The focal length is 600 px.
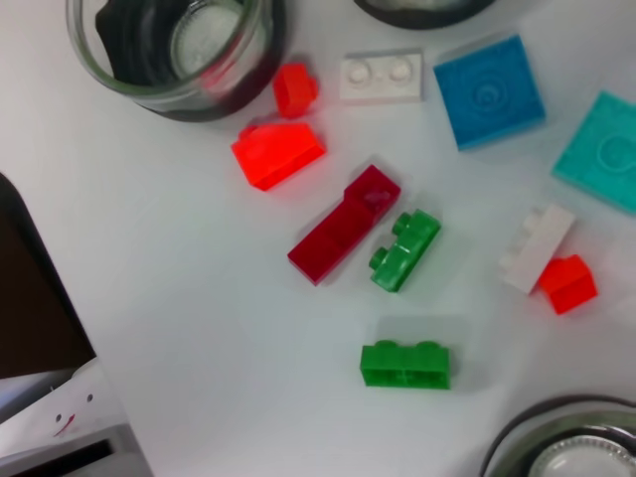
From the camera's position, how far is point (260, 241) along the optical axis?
242mm

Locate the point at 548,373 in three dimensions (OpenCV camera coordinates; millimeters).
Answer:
(78, 46, 212)

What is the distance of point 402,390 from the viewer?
0.732 ft

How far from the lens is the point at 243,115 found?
0.808ft

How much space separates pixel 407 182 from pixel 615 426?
107 millimetres

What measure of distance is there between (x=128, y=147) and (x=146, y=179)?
0.017 meters

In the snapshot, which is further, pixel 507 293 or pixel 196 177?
pixel 196 177

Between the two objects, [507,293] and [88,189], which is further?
[88,189]

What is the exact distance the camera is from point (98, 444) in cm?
66.3

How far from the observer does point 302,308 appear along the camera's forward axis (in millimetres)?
235

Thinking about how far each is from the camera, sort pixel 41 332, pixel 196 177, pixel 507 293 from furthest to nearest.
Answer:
pixel 41 332 → pixel 196 177 → pixel 507 293

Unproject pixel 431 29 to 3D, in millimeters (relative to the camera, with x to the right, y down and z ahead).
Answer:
(41, -81, 230)

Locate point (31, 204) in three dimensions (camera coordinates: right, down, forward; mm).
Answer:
(-130, -17, 269)

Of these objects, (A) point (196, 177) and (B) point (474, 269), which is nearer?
(B) point (474, 269)

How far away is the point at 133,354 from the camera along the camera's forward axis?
250mm

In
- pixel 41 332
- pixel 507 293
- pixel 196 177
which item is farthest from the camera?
pixel 41 332

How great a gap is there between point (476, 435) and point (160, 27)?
0.202 metres

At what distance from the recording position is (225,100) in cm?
22.9

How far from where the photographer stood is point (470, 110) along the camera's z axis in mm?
218

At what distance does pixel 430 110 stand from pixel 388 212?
4.2 cm

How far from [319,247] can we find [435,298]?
0.155 feet

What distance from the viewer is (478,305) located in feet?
0.720

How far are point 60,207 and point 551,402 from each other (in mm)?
214
